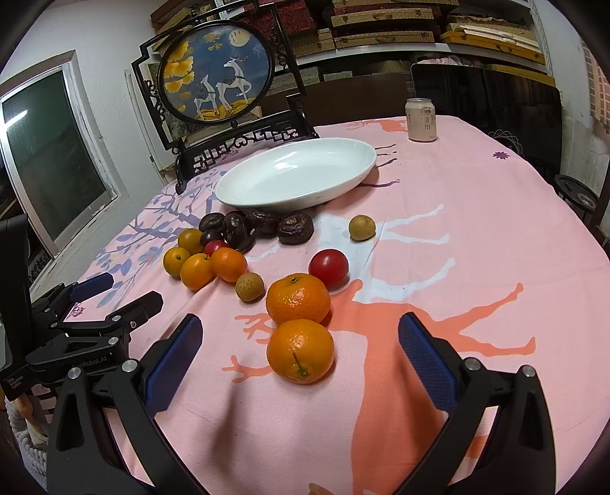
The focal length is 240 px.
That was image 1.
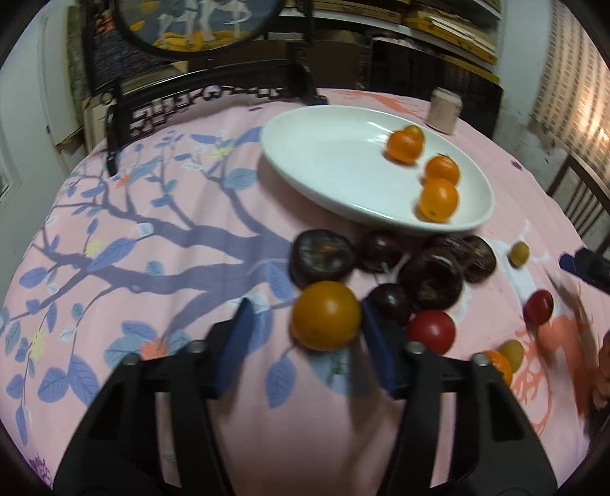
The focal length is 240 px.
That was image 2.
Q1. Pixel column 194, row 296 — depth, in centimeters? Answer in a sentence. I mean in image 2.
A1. Measured from the camera, pixel column 194, row 296 is 13.2 cm away.

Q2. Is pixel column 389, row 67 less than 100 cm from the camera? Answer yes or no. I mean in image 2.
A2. No.

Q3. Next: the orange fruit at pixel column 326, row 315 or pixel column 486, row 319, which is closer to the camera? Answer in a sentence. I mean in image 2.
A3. For the orange fruit at pixel column 326, row 315 versus pixel column 486, row 319, closer to the camera is the orange fruit at pixel column 326, row 315.

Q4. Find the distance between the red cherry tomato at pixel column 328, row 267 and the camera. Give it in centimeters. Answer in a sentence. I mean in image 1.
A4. The z-distance from the camera to the red cherry tomato at pixel column 328, row 267 is 17.8 cm.

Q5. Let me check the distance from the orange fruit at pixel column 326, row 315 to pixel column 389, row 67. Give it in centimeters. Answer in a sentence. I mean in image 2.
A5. Measured point to point, the orange fruit at pixel column 326, row 315 and pixel column 389, row 67 are 286.9 cm apart.

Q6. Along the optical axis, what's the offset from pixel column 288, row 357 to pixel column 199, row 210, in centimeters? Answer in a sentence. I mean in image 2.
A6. Pixel column 199, row 210 sits deeper in the scene than pixel column 288, row 357, by 7.0 cm.

